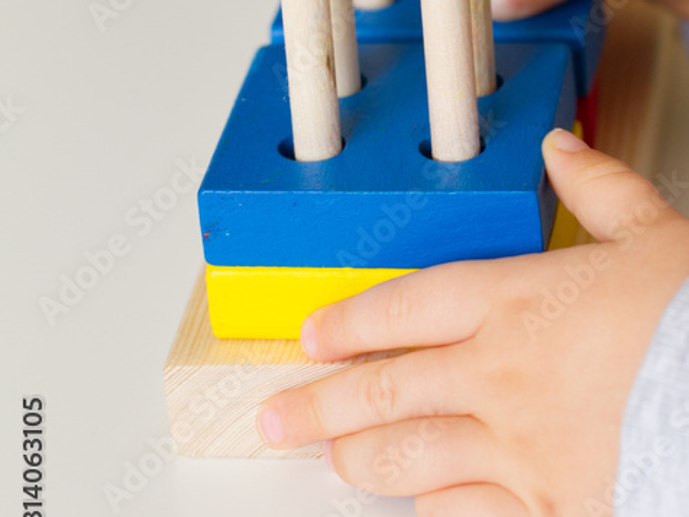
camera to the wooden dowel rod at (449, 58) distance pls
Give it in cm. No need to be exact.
46 centimetres.
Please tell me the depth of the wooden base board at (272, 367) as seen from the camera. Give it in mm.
466 millimetres.
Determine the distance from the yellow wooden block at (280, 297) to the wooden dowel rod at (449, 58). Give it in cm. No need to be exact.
6 centimetres.
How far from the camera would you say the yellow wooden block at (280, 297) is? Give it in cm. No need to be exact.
47 centimetres.
